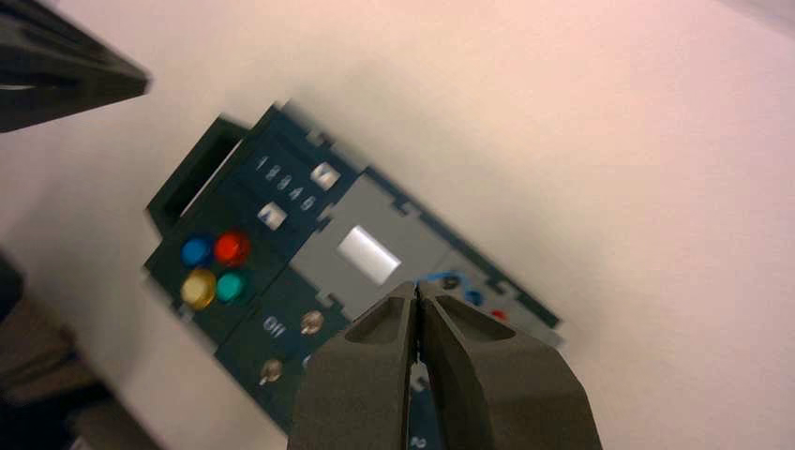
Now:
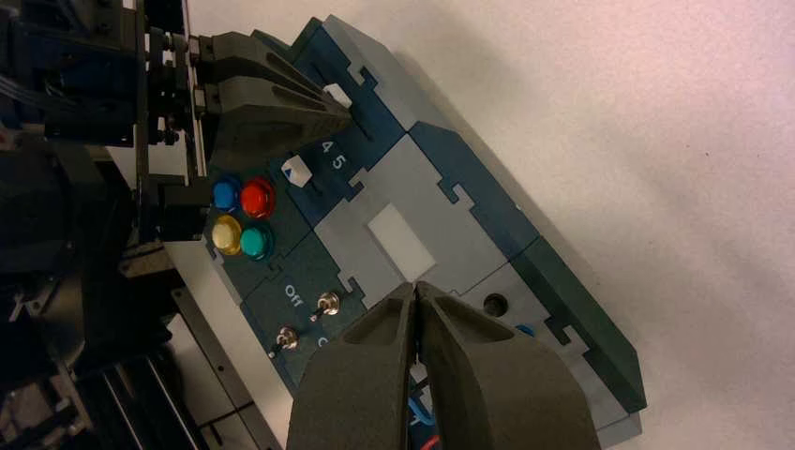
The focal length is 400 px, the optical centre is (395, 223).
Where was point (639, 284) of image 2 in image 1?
[533, 265]
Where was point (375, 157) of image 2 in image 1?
[339, 194]
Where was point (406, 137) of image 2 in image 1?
[363, 176]
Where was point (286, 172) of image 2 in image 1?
[262, 217]
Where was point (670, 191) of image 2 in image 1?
[534, 199]
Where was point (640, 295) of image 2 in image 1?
[535, 272]
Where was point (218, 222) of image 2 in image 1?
[188, 278]
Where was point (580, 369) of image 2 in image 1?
[516, 310]
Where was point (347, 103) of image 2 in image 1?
[310, 160]
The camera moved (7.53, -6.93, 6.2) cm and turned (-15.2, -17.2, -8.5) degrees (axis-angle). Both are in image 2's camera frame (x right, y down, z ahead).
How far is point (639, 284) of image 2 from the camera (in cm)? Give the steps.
Same point in image 1: (533, 265)
Lens distortion: small
Without the rotation = (533, 265) rotated by (15.2, 17.2, 8.5) degrees = (687, 189)
Parallax in y = 189 - 284 = -95 px
Pixels from centre = 189 - 223 = -34 px
Depth = (focal length * move down - pixels from centre * move ahead) / parallax = (400 * (-6.93) - (-34) * 6.2) / (-95) = (-2772 - (-210.8)) / (-95) = -2561.2 / (-95) = 27.0 cm
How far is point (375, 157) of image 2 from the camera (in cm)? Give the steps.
Same point in image 1: (339, 194)
Lens distortion: small
Without the rotation = (339, 194) rotated by (15.2, 17.2, 8.5) degrees = (474, 82)
Parallax in x = 474 - 375 = 99 px
Pixels from centre = 474 - 395 = 79 px
Depth = (focal length * move right - pixels from centre * move ahead) / parallax = (400 * 7.53 - 79 * 6.2) / 99 = (3012 - 489.8) / 99 = 2522.2 / 99 = 25.5 cm
